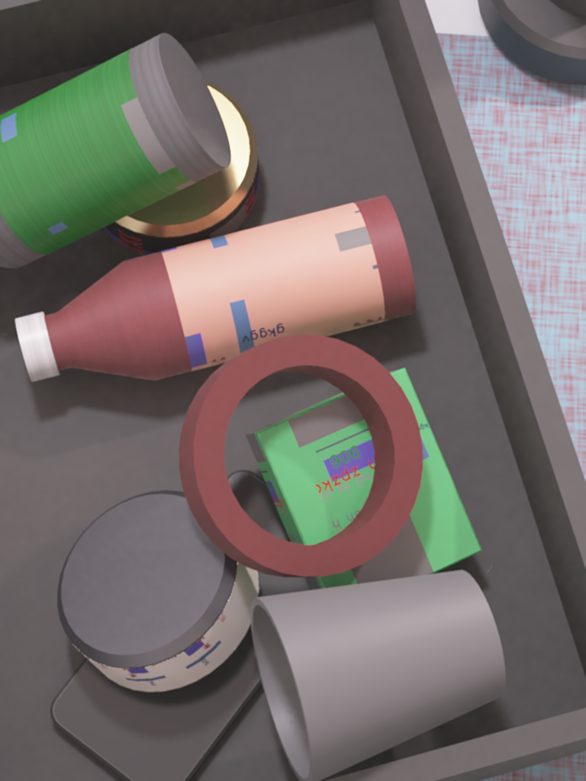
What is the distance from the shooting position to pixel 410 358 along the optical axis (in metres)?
0.861

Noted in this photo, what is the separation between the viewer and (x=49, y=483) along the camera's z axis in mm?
842

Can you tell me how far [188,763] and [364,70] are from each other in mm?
353

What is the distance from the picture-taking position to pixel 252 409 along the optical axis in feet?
2.800

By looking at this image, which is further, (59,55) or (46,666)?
(59,55)

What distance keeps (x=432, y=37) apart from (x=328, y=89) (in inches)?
3.39

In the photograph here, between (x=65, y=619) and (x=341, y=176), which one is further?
(x=341, y=176)

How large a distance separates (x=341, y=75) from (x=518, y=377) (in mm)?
205

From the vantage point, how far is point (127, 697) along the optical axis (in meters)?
0.804

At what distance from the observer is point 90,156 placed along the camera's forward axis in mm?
783

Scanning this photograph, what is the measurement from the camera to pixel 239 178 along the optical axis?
0.851 metres

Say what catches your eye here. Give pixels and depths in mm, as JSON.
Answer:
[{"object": "cup", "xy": [373, 665], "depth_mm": 712}, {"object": "can", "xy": [153, 595], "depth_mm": 772}]

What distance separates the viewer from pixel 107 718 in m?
0.802

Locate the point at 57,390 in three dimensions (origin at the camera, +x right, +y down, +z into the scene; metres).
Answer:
(-0.111, 0.000, 0.856)

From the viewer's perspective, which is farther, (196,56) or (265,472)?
(196,56)

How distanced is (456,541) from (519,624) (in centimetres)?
5.3

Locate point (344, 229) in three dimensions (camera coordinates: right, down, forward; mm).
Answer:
(23, -73, 821)

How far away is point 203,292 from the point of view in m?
0.811
